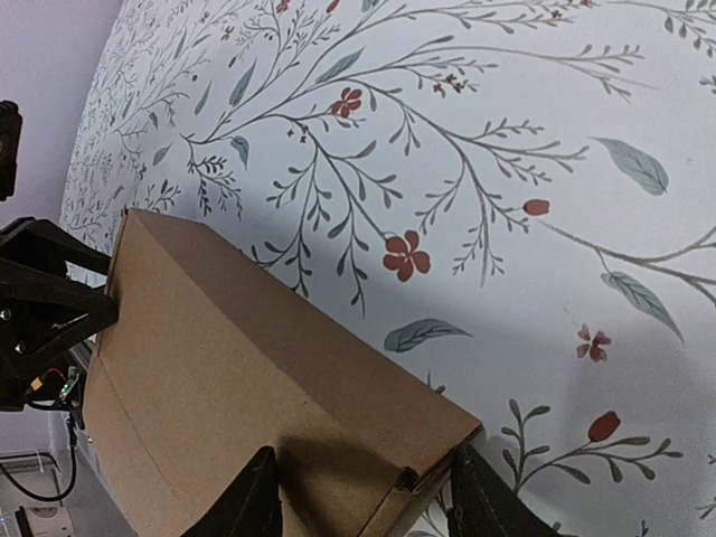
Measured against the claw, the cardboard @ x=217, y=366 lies left.
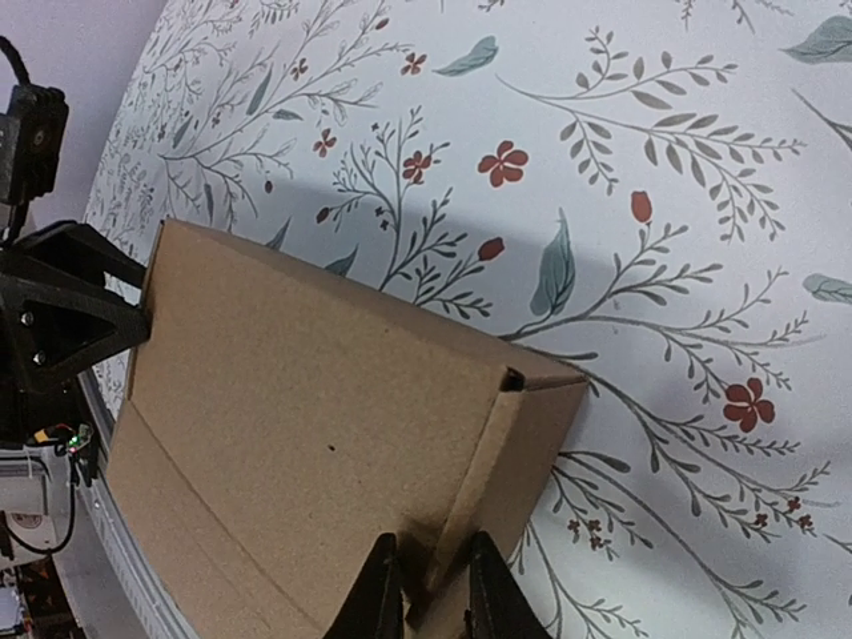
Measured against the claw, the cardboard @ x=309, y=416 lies left.
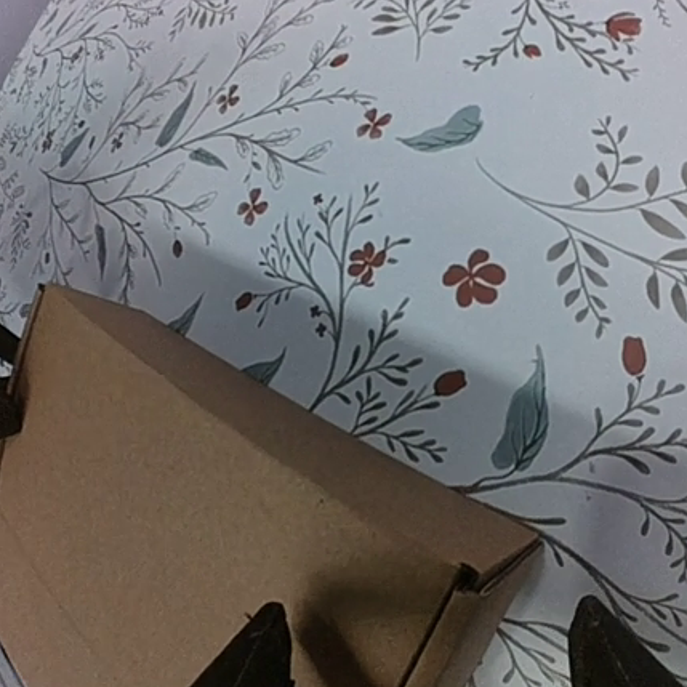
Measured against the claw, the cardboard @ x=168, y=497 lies left.
